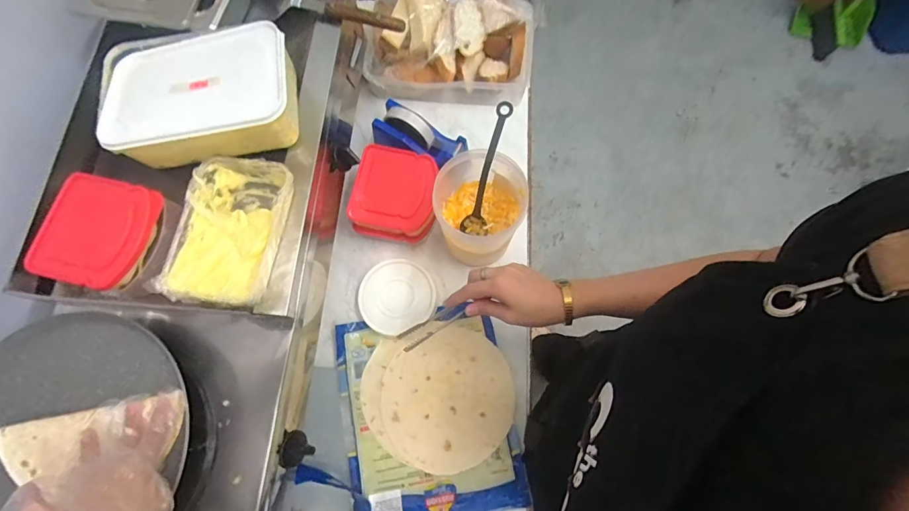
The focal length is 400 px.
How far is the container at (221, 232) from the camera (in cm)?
47.6
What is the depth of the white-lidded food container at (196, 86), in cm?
49.3
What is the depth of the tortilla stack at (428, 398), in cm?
59.0
